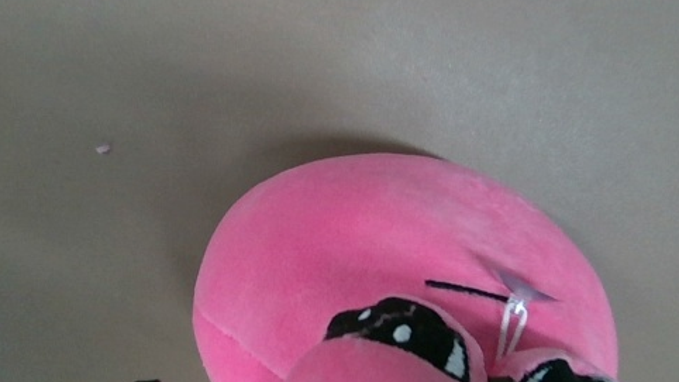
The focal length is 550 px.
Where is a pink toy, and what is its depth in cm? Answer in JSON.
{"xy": [372, 285], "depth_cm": 21.8}
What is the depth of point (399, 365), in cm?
13.7
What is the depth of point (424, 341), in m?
0.15
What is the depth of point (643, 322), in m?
0.30
